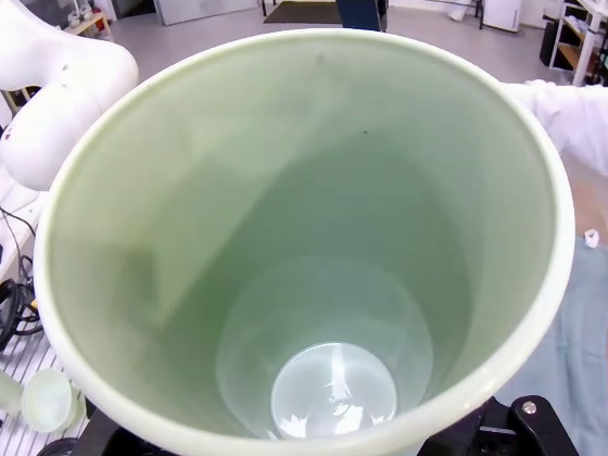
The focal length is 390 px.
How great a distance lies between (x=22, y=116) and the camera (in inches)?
14.88

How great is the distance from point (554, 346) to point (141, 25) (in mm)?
4612

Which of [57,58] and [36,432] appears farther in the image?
[36,432]

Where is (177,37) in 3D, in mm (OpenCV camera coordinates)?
(-1202, -1784, 3281)

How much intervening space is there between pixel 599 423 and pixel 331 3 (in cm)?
391.2

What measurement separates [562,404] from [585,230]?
0.281 meters

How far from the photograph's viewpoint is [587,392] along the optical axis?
341 millimetres

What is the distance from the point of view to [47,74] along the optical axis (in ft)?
1.415

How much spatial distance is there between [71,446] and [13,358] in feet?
0.803

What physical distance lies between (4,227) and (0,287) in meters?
0.147

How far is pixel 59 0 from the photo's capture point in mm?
2266

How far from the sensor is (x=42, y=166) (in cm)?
38.8

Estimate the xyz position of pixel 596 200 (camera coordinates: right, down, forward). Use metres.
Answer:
(0.482, -0.047, 0.524)

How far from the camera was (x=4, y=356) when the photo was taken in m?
0.597

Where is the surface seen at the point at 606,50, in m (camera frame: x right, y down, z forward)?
(1.821, -1.092, 1.708)

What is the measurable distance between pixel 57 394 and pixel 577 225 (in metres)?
0.853

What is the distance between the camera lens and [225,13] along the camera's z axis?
3559mm

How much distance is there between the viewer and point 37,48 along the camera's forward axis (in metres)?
0.395

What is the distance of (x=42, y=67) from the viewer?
16.52 inches
